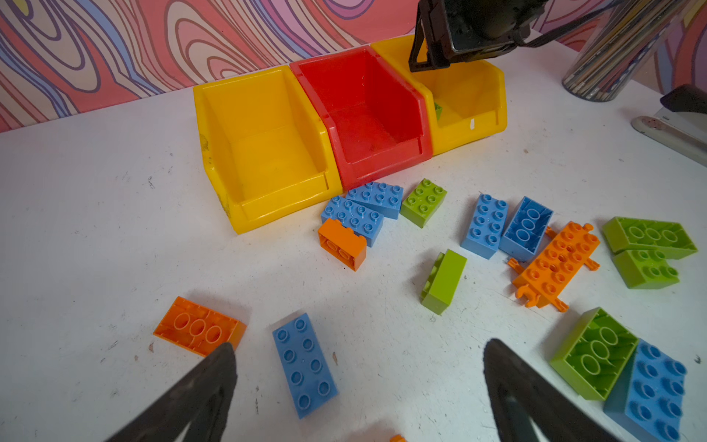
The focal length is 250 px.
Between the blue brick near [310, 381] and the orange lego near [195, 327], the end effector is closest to the blue brick.
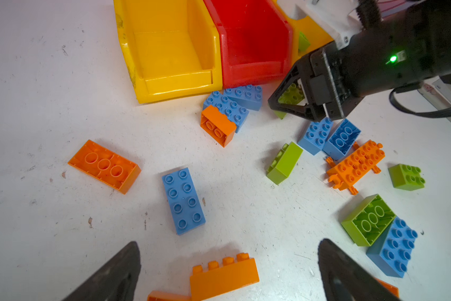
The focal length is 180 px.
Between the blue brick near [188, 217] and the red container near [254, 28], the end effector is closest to the blue brick.
